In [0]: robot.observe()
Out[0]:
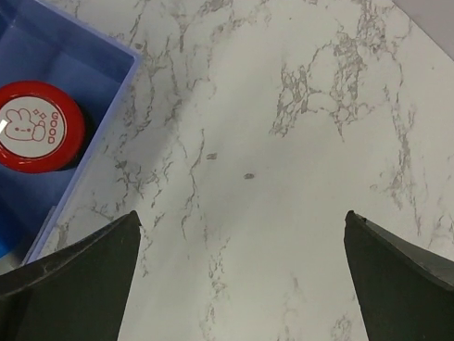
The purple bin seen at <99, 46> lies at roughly 16.2 centimetres from the camera.
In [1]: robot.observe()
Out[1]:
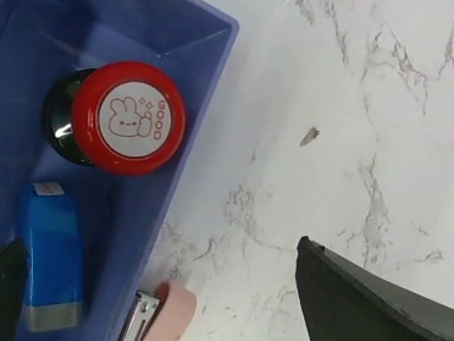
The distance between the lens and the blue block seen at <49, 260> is 16.7 centimetres.
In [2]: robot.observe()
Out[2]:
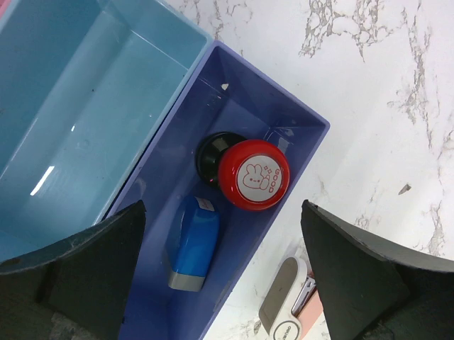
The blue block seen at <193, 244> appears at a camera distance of 16.3 centimetres.
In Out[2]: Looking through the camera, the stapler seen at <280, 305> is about 20.6 centimetres away.
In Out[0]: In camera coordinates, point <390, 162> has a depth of 26.7 centimetres.
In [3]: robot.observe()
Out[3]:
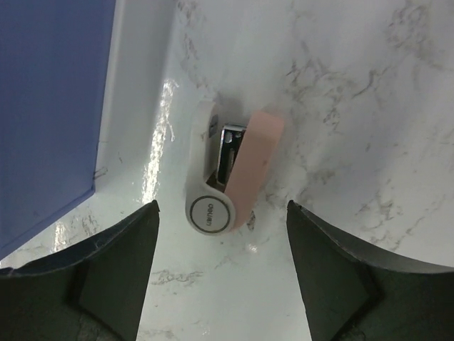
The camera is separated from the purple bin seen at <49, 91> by 11.5 centimetres.
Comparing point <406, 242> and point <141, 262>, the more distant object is point <406, 242>.
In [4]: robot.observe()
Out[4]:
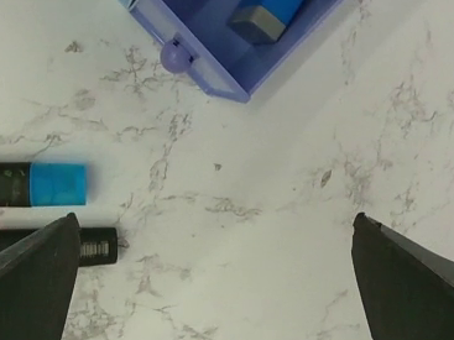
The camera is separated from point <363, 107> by 34.9 centimetres.
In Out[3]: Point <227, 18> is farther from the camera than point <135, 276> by 2.5 centimetres.
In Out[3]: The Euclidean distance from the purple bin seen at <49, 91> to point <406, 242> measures 19.1 centimetres.
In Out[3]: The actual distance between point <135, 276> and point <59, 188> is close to 6.9 centimetres.
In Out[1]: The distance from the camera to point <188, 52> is 19.4 centimetres.
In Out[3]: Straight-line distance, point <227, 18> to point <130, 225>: 10.6 centimetres.
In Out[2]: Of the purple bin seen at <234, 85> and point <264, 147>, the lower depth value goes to point <264, 147>.
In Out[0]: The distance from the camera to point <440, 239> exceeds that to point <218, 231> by 4.4 centimetres.
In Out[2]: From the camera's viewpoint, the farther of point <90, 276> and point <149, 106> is point <149, 106>.
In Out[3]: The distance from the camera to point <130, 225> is 10.9 centimetres.
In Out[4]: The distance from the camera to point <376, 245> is 12.8 centimetres.
